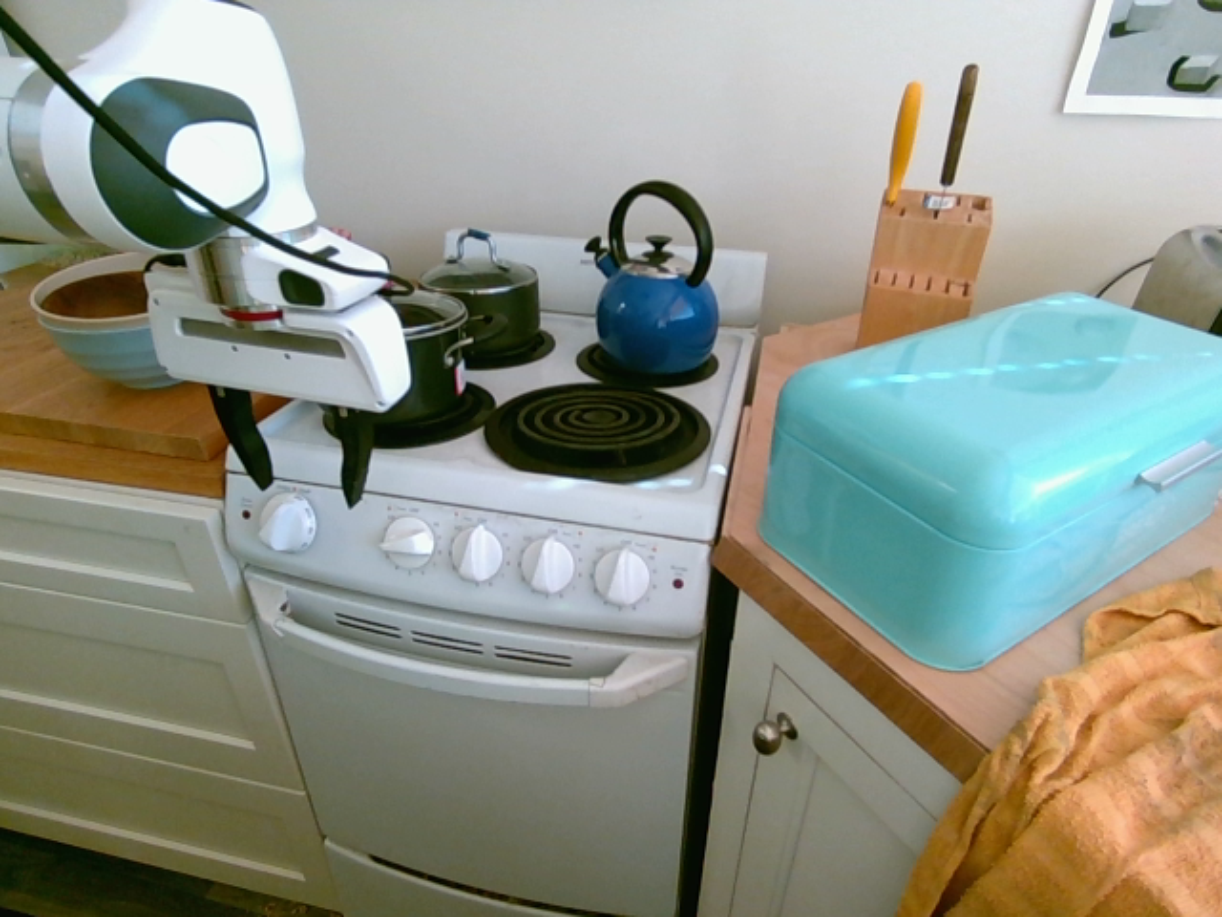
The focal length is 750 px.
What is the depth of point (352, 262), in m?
0.51
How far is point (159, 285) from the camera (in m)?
0.54
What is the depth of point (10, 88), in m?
0.37
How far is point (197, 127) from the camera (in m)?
0.39
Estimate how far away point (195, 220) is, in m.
0.40
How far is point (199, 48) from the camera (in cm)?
41.4
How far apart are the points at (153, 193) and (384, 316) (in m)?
0.16
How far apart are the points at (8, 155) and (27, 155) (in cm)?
1.2
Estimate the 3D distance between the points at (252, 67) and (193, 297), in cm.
17.1
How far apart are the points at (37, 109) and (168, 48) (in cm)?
7.4
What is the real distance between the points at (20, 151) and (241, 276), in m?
0.13
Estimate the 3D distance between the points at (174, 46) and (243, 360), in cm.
21.2
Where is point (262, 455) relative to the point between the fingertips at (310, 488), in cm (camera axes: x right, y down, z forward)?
-3.8, -2.7, -0.3
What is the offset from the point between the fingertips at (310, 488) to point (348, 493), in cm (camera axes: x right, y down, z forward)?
4.0, 0.4, -2.4
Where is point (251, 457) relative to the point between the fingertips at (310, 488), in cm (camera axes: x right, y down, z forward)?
-4.3, -2.5, -1.3
